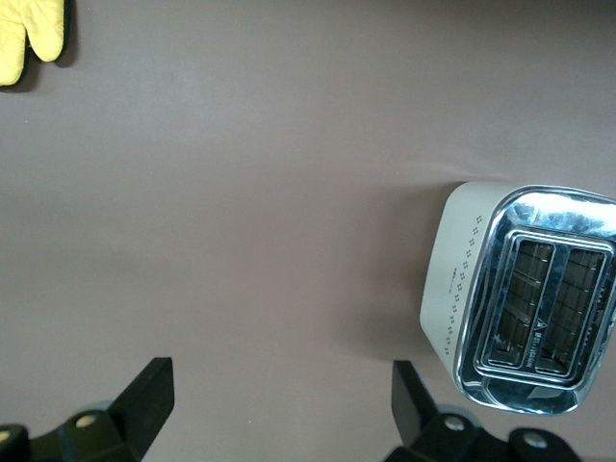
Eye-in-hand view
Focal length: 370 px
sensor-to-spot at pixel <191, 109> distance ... 54.1 cm
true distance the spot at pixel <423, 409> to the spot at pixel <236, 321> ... 50.7 cm
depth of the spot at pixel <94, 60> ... 53.6 cm
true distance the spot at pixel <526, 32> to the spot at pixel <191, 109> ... 48.2 cm
